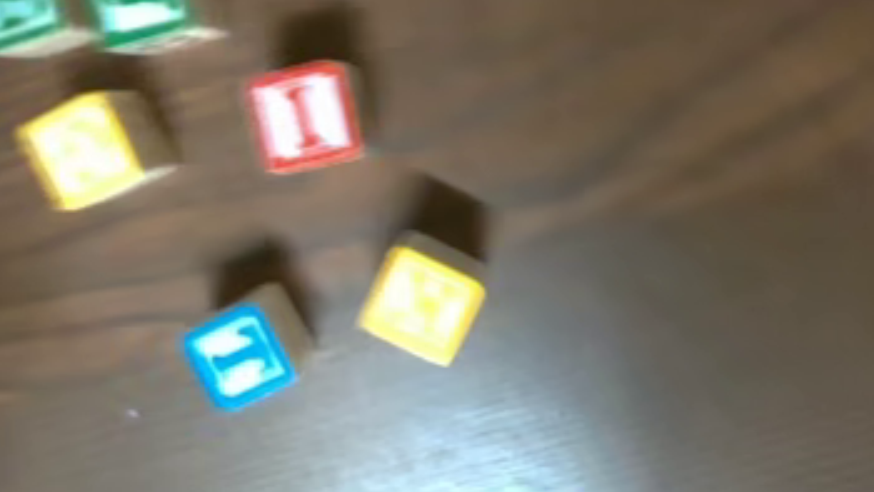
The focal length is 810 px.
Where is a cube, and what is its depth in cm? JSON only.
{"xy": [428, 295], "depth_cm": 26.1}
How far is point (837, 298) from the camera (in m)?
0.277
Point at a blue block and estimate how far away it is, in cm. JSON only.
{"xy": [233, 348], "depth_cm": 27.3}
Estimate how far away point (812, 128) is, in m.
0.265
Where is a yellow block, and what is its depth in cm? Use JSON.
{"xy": [71, 138], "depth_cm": 26.1}
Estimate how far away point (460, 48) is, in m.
0.271
